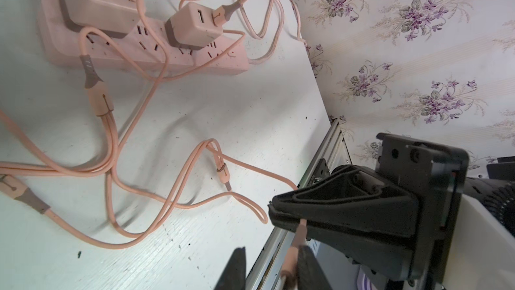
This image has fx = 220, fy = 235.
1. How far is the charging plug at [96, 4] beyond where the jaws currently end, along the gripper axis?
107 mm
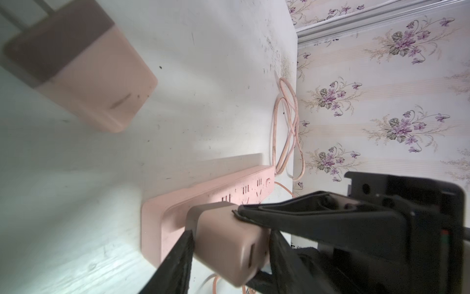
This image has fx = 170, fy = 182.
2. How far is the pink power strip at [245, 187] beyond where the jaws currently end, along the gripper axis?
95 mm
